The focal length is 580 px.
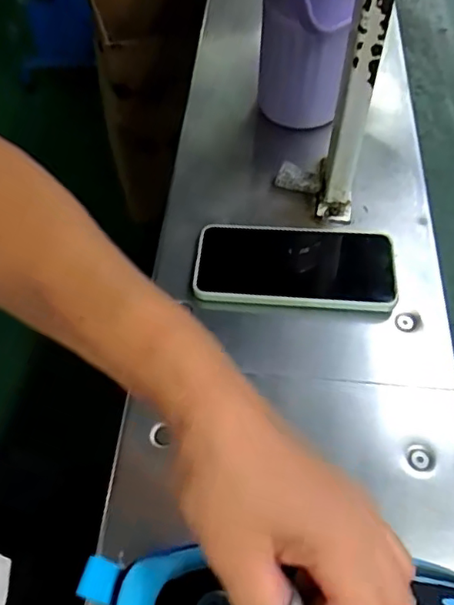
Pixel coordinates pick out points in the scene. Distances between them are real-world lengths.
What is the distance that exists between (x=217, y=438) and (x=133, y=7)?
111.5 cm

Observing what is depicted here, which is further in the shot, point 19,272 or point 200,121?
point 200,121

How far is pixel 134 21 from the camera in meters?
1.106

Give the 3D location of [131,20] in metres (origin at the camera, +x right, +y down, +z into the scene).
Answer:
(-0.187, -0.554, 1.116)

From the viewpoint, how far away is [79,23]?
1432 millimetres

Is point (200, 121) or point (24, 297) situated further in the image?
point (200, 121)

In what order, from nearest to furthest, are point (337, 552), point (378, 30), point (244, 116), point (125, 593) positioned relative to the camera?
1. point (337, 552)
2. point (125, 593)
3. point (378, 30)
4. point (244, 116)

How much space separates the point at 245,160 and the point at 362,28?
0.730 ft

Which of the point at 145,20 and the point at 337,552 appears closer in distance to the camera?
the point at 337,552

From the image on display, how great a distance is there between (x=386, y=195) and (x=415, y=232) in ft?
0.165

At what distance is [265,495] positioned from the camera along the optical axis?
0.705 feet

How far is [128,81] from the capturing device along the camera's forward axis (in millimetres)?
1095

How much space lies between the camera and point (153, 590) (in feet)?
0.892

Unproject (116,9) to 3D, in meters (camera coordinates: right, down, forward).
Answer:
(-0.226, -0.599, 1.159)

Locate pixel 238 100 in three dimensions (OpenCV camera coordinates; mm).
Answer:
(12, -216, 615)

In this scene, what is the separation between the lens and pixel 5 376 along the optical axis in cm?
46.5

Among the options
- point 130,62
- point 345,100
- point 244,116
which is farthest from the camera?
point 130,62

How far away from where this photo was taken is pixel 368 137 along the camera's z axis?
59.0cm

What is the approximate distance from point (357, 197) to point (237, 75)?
19.7cm

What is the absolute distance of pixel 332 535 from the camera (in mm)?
210

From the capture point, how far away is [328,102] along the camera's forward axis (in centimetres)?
53.8

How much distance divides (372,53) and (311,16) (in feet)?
0.315
